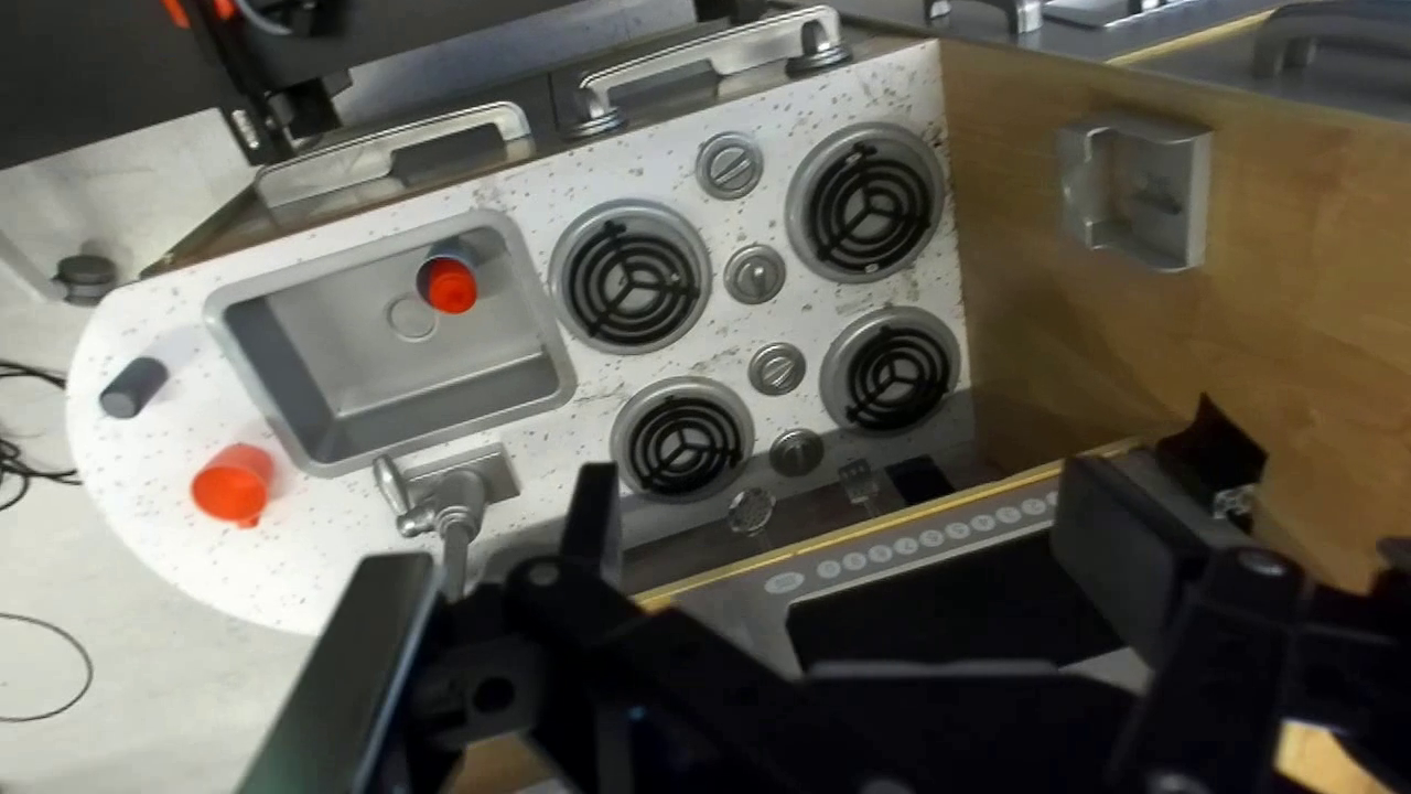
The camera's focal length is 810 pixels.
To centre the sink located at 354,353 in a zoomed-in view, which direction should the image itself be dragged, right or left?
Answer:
right
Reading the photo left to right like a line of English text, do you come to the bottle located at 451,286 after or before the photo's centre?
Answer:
before
